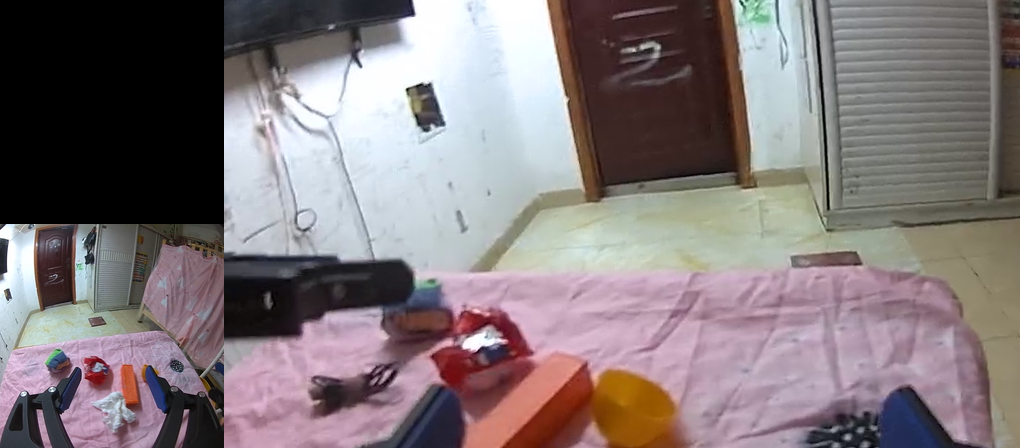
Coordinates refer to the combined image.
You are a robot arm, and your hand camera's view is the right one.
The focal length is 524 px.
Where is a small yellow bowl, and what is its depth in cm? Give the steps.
Position in the image: (634, 408)
Endpoints: (591, 403), (674, 423)
Apparent size = √((674 - 591)² + (423 - 403)²) = 85 px
Physical size ≈ 4.1 cm
Distance = focal length × physical size / apparent size = 524 × 4.1 / 85 = 25.3 cm
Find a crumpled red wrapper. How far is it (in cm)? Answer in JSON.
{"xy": [481, 355], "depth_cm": 29.6}
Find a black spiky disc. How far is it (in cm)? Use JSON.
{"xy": [846, 446], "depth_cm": 22.8}
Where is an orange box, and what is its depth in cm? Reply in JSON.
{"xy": [528, 419], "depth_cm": 24.6}
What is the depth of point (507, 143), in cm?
252.7
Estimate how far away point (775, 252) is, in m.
2.01
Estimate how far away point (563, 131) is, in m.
2.69
